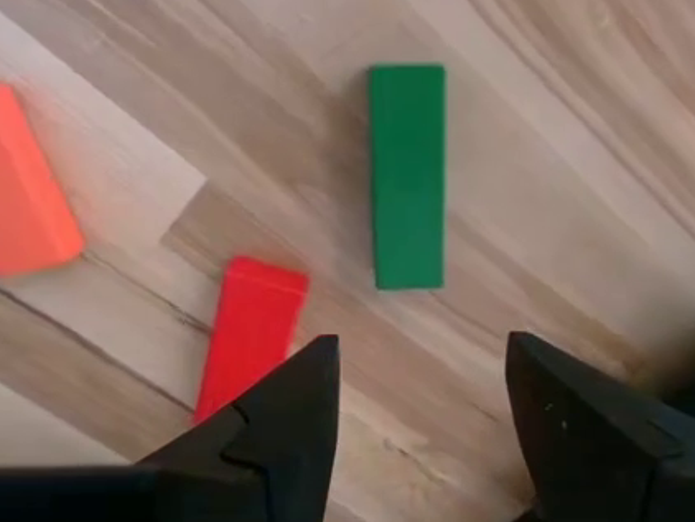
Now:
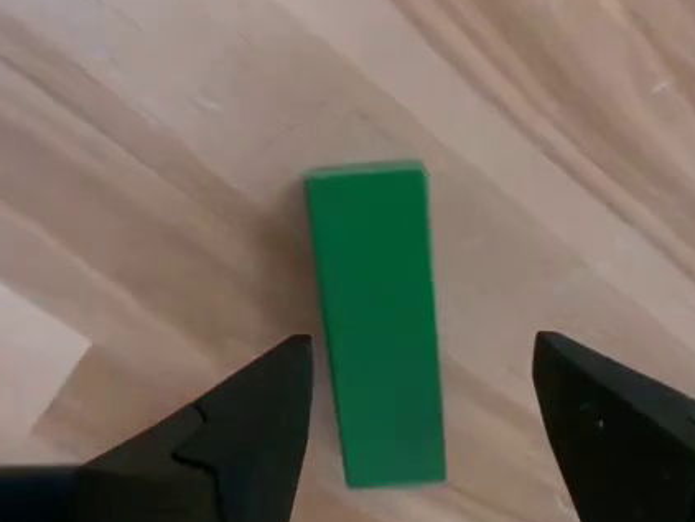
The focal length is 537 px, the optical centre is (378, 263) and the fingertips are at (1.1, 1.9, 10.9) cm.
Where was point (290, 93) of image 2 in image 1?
[360, 12]
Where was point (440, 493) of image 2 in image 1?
[432, 303]
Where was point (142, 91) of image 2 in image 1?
[263, 5]
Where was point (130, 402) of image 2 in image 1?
[231, 227]
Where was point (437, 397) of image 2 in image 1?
[440, 235]
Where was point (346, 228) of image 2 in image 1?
[393, 101]
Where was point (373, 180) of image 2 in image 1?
[412, 71]
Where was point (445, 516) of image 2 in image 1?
[435, 322]
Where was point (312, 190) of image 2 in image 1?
[373, 74]
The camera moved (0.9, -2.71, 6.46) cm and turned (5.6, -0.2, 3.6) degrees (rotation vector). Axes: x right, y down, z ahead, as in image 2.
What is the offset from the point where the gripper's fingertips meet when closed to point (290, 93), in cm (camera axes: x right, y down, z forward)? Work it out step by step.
Same point in image 1: (360, 12)
Lens distortion: small
With the camera's turn undone = (360, 12) rotated by (-5.6, 0.2, -3.6) degrees = (349, 75)
Parallax in x = 349 − 290 = 59 px
Pixels from centre = 349 − 378 = -29 px
Depth = (focal length × move right − pixels from centre × move ahead) ÷ parallax = (537 × 0.9 − (-29) × 6.46) ÷ 59 = (483.3 − (-187.34)) ÷ 59 = 670.64 ÷ 59 = 11.4 cm
Right of the camera = (x − centre x) × depth ÷ focal length = (290 − 378) × 11.4 ÷ 537 = -1.9 cm
Down from the camera = (y − centre y) × depth ÷ focal length = (93 − 263) × 11.4 ÷ 537 = -3.6 cm
Offset = (right, down, depth) − fingertips = (-1.9, -3.6, 11.4) − (1.1, 1.9, 10.9) = (-3.0, -5.5, 0.5) cm
Between the fingers? no
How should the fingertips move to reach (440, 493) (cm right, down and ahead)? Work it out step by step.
Same point in image 1: (432, 303)
Lens distortion: small
With the camera's turn undone = (432, 303) rotated by (-5.6, 0.2, -3.6) degrees = (439, 353)
Parallax in y = 353 − 493 = -140 px
Pixels from centre = 353 − 263 = 90 px
Depth = (focal length × move down − pixels from centre × move ahead) ÷ parallax = (537 × (-2.71) − 90 × 6.46) ÷ (-140) = (-1455.27 − 581.4) ÷ (-140) = -2036.67 ÷ (-140) = 14.5 cm
Right of the camera = (x − centre x) × depth ÷ focal length = (440 − 378) × 14.5 ÷ 537 = 1.7 cm
Down from the camera = (y − centre y) × depth ÷ focal length = (493 − 263) × 14.5 ÷ 537 = 6.2 cm
Offset = (right, down, depth) − fingertips = (1.7, 6.2, 14.5) − (1.1, 1.9, 10.9) = (0.6, 4.3, 3.6) cm
Between the fingers? no
